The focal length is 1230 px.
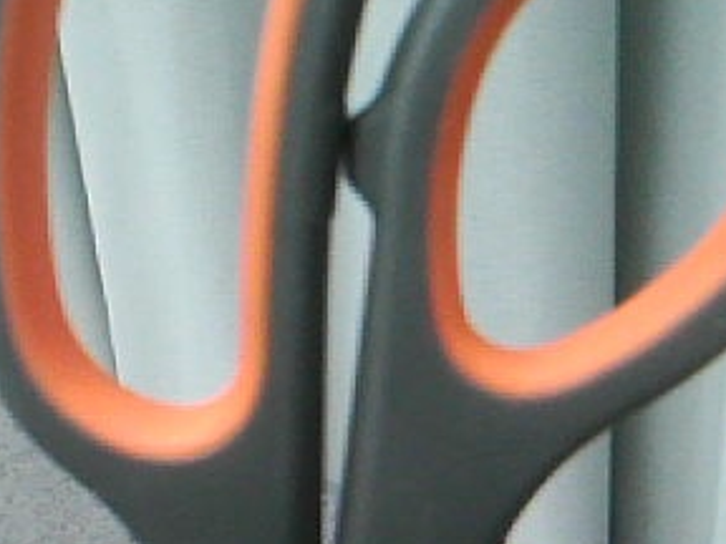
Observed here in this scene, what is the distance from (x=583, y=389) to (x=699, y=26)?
1.021 ft

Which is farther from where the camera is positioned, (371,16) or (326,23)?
(371,16)

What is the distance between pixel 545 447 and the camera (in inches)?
4.34

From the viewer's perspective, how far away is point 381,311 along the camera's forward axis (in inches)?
4.17

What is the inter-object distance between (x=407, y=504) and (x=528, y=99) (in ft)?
1.02

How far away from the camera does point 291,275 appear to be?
0.11 meters

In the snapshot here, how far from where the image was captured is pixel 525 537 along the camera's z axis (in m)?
0.48

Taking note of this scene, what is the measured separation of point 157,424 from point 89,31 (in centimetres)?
43.2

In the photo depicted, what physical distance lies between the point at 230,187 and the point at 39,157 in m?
0.41

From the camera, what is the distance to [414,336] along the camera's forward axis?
106 millimetres

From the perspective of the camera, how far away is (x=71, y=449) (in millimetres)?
110

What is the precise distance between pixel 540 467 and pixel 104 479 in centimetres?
3.9

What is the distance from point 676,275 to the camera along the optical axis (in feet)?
0.38

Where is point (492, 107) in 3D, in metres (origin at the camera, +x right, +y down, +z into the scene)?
(0.042, -0.054, 0.409)

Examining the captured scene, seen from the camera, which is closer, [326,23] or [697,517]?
[326,23]

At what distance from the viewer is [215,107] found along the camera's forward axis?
0.50 m

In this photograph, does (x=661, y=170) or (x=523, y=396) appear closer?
(x=523, y=396)

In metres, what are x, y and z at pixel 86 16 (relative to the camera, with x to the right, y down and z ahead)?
(-0.114, -0.105, 0.514)

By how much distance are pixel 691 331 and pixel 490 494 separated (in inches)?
0.96

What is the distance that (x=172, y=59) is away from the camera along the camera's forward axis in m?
0.50

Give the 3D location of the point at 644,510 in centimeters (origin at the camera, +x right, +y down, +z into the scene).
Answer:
(10.7, 9.1, 46.9)
